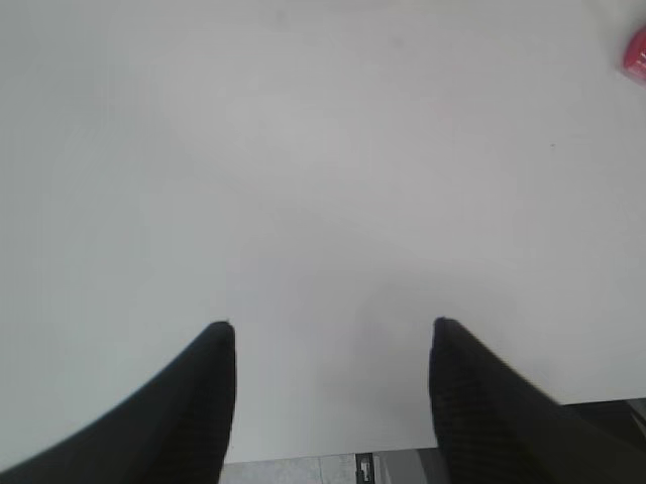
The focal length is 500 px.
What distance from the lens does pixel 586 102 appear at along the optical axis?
1.095 ft

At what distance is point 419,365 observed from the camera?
0.357 metres

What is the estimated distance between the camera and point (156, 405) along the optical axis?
82mm

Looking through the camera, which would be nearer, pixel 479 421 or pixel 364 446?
pixel 479 421

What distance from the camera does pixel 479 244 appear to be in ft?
1.136

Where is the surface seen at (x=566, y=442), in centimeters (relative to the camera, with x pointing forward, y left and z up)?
(7.0, -3.4, -3.0)

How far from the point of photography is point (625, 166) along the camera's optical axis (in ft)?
1.106

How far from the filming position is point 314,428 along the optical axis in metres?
0.366

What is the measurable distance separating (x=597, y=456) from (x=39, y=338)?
391 millimetres

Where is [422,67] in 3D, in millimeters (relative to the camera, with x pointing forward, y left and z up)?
(335, -66, 107)

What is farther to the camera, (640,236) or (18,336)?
(18,336)

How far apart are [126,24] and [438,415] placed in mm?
331

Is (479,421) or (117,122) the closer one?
(479,421)

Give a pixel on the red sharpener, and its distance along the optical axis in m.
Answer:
[636, 51], 0.320 m

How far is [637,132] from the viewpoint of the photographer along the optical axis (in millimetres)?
335

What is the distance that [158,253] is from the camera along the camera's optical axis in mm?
356

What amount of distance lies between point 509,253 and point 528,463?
29.8 centimetres

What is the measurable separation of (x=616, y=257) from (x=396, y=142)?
0.170 meters
